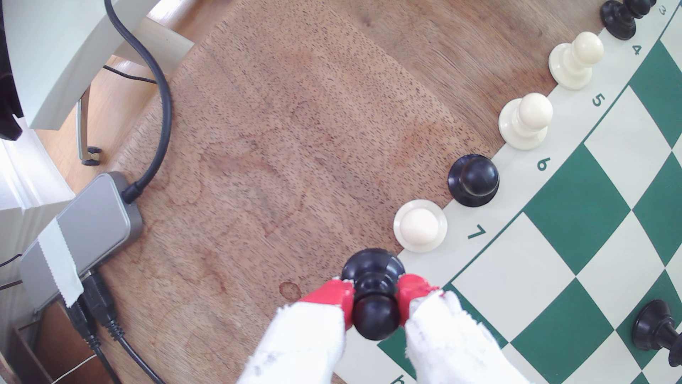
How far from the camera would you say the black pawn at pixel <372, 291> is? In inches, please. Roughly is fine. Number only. 4
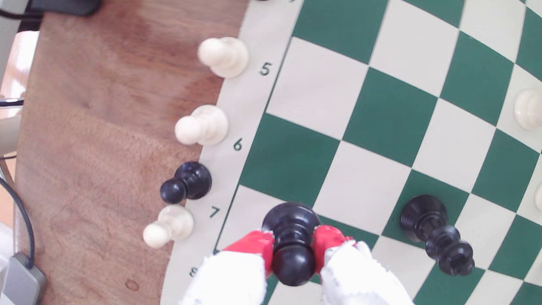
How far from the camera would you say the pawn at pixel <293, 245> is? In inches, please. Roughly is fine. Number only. 4
